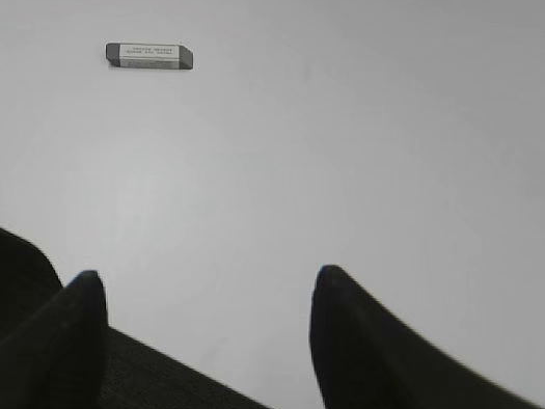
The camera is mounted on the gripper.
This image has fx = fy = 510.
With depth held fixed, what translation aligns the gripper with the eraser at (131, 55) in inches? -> 2.2 in left, then 0.6 in up.
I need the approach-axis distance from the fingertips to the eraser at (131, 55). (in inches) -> About 11.3 in.
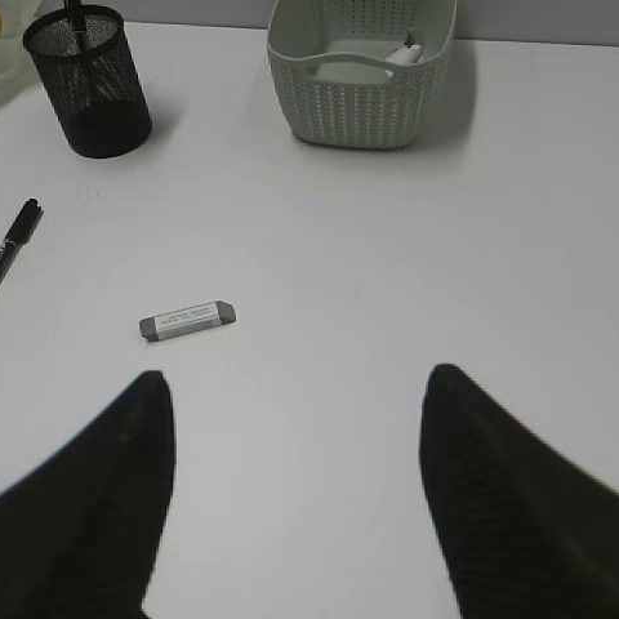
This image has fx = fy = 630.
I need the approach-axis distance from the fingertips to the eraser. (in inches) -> About 11.3 in.
